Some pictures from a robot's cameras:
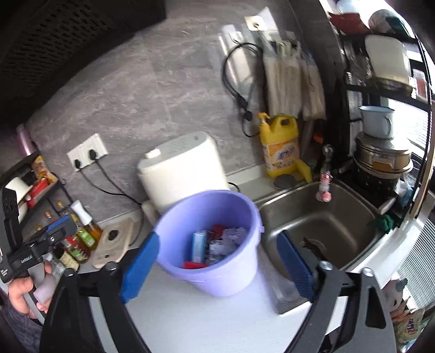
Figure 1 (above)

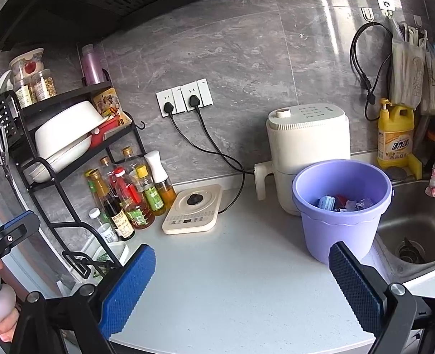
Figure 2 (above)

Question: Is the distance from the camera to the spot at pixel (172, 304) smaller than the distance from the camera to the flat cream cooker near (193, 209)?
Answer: yes

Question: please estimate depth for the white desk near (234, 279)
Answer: 0.438 metres

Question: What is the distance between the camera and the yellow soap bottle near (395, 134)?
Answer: 0.520 metres

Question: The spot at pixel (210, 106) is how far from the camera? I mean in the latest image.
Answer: 0.670 metres

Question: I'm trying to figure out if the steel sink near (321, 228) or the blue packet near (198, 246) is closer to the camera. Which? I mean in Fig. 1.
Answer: the blue packet

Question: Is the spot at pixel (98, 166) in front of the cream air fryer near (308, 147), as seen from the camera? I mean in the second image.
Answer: no

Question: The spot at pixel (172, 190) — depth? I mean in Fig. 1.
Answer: 0.354 metres

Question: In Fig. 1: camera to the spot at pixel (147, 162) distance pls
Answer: 0.366 metres

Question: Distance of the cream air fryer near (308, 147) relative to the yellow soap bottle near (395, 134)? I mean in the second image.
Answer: 0.380 metres

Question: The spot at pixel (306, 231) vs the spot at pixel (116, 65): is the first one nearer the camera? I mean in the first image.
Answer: no

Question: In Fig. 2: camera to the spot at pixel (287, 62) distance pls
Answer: 0.567 metres

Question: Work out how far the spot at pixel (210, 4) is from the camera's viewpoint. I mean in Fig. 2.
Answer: 0.511 metres

